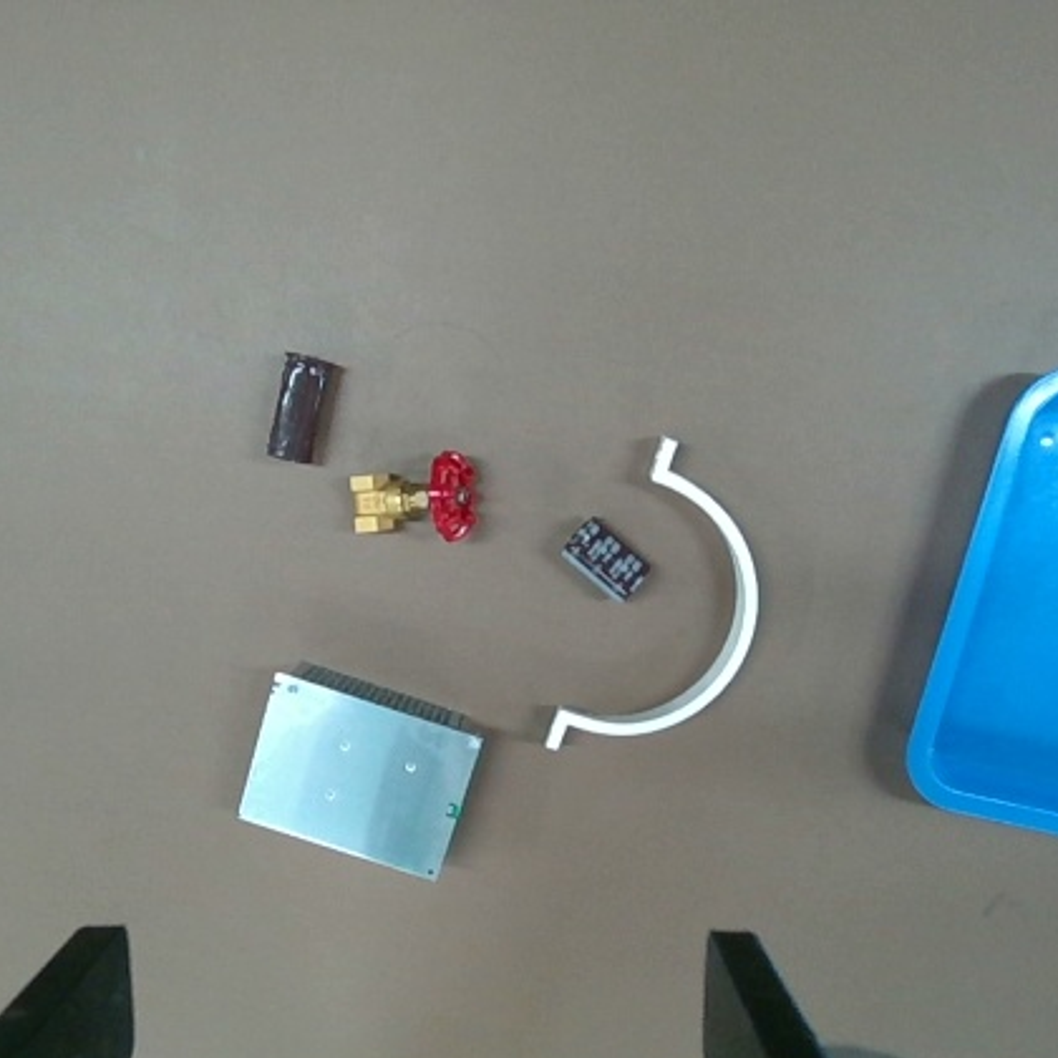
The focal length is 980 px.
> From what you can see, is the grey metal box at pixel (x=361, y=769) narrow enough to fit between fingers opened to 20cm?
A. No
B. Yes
B.
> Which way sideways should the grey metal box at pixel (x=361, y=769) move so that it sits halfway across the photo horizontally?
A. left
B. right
B.
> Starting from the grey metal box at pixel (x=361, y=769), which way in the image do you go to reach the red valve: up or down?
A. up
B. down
A.
